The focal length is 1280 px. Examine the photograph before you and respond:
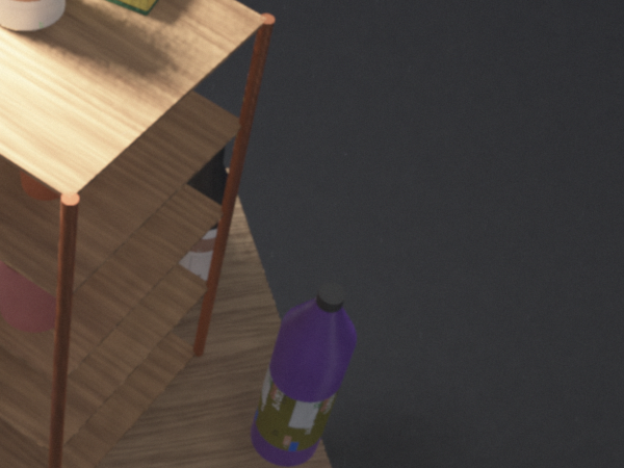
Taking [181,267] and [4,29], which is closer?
[4,29]

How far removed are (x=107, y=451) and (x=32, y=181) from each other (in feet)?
1.557

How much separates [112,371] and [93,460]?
15.0cm

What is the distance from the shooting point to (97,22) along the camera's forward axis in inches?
46.85

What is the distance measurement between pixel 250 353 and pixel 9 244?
1.848ft

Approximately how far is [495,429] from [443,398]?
0.129 m

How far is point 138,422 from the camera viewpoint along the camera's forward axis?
1601 millimetres

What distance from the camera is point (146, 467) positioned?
1.565 meters

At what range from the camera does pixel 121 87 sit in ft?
3.751

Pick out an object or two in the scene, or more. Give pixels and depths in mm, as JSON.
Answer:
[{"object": "bottle", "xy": [304, 378], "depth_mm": 1445}]

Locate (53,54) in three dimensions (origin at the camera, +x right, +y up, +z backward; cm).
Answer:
(-23.4, 16.2, -115.4)

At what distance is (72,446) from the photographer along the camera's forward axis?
155.8 cm

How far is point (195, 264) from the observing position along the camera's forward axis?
5.488 feet

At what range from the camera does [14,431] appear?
1556 millimetres

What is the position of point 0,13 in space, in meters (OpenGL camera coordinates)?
(-0.281, 0.199, -1.148)

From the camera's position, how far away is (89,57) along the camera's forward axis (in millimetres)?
1160
